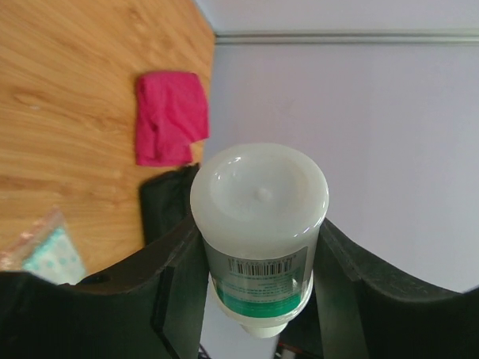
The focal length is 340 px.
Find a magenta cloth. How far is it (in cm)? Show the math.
Pixel: (171, 125)
Edges: (172, 71), (172, 165)
Size in pixels = 165 - 71 = 94 px
Real size ≈ 18.2 cm
Depth = focal length * real size / size in pixels = 340 * 18.2 / 94 = 65.8 cm
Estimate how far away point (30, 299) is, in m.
0.038
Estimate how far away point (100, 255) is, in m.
0.504
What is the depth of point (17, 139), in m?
0.358
